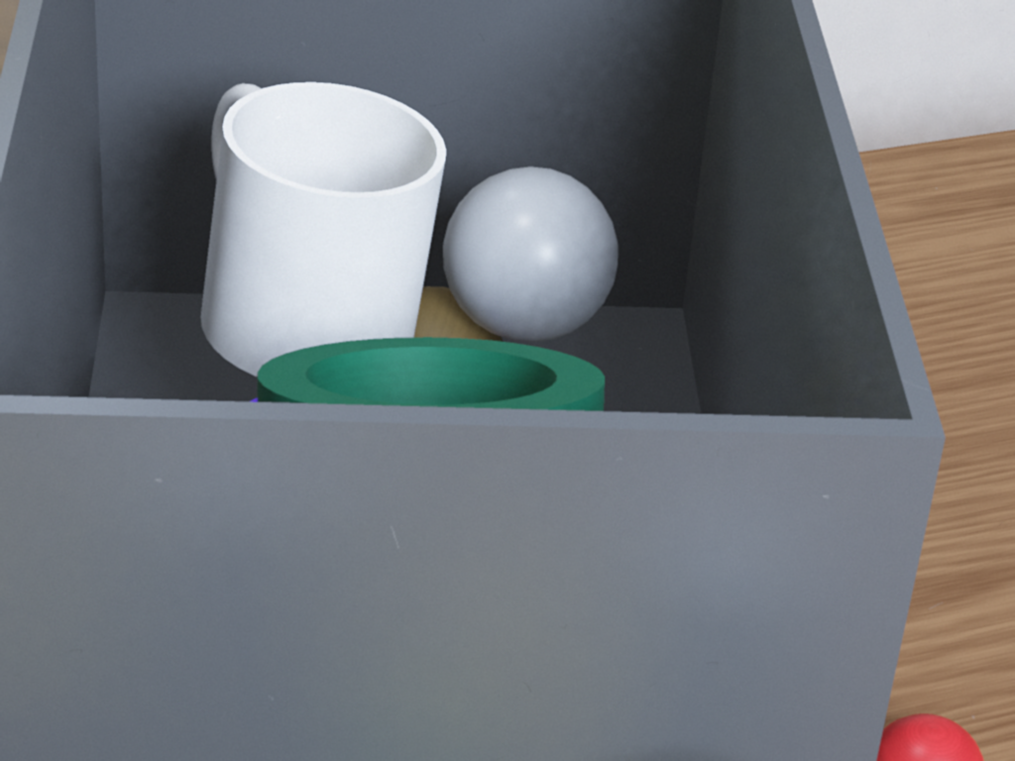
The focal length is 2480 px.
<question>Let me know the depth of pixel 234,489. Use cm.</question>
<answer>63.5 cm</answer>
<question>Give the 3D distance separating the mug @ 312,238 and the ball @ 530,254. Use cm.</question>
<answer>9.5 cm</answer>
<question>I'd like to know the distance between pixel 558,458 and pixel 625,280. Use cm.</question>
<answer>42.5 cm</answer>
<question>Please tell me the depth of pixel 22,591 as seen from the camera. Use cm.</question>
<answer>65.2 cm</answer>
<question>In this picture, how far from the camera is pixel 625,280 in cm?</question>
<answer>105.3 cm</answer>
